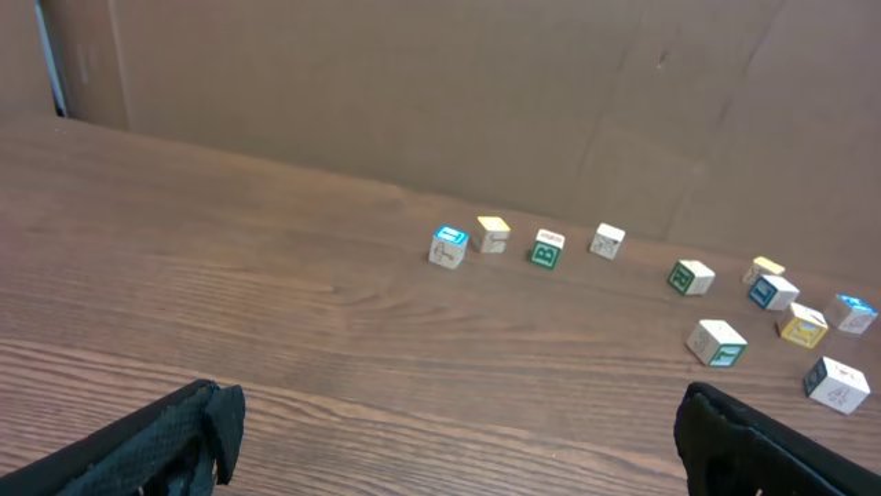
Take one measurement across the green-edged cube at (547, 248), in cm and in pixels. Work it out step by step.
Physical size ≈ 3.8 cm
Opposite edges: (541, 266), (552, 234)
Size in the image = √((552 - 541)² + (266 - 234)²) = 34 px
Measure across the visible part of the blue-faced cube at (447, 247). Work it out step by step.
Physical size ≈ 4.0 cm
Opposite edges: (442, 264), (454, 228)
Size in the image = √((454 - 442)² + (264 - 228)²) = 38 px
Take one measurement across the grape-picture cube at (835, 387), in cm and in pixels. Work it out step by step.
Physical size ≈ 3.9 cm
Opposite edges: (827, 406), (846, 366)
Size in the image = √((846 - 827)² + (406 - 366)²) = 44 px
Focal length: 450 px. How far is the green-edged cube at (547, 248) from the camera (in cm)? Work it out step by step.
Depth = focal length × physical size / size in the image = 450 × 3.8 / 34 = 50.3 cm
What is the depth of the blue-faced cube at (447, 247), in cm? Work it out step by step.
Depth = focal length × physical size / size in the image = 450 × 4.0 / 38 = 47.4 cm
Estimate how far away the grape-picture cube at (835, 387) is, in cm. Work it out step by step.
Depth = focal length × physical size / size in the image = 450 × 3.9 / 44 = 39.9 cm
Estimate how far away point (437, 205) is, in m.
0.59
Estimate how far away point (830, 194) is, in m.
0.59
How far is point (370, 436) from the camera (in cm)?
27.8
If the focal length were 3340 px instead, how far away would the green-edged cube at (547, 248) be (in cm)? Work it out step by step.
Depth = focal length × physical size / size in the image = 3340 × 3.8 / 34 = 373.3 cm
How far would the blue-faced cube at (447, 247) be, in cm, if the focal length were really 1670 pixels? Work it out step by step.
Depth = focal length × physical size / size in the image = 1670 × 4.0 / 38 = 175.8 cm
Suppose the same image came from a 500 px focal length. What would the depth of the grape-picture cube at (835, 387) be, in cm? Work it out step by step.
Depth = focal length × physical size / size in the image = 500 × 3.9 / 44 = 44.3 cm
